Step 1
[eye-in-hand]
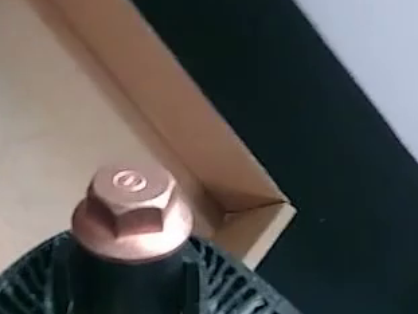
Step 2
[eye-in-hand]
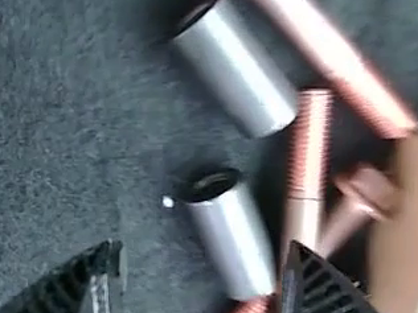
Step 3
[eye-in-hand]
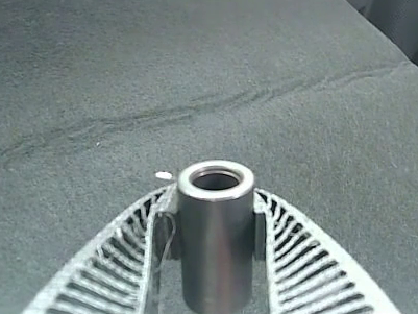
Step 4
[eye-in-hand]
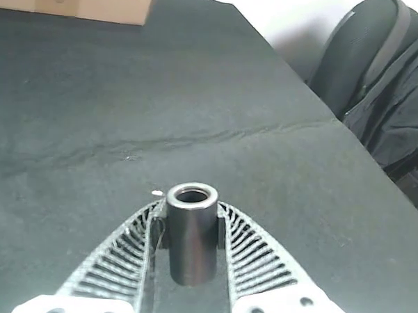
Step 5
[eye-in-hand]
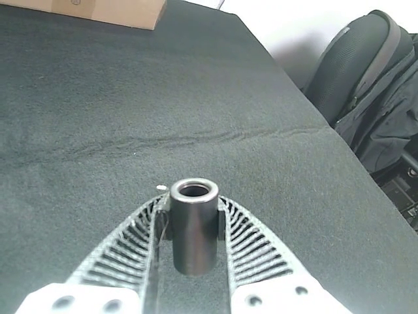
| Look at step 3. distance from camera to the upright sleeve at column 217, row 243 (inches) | 4.8 |
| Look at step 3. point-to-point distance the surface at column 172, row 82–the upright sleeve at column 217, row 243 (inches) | 9.0 |
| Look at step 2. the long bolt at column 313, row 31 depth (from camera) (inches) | 6.1 |
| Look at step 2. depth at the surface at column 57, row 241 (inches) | 6.9 |
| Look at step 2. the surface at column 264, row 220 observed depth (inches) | 7.6 |
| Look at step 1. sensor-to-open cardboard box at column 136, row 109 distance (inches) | 10.9 |
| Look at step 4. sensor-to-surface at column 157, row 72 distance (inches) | 14.9 |
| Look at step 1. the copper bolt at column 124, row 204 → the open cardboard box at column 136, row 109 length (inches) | 6.9 |
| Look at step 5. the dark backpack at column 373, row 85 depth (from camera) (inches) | 27.9 |
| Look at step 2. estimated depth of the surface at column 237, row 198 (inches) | 6.6 |
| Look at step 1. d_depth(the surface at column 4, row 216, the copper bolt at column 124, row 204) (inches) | 4.8 |
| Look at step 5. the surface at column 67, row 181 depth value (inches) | 8.8 |
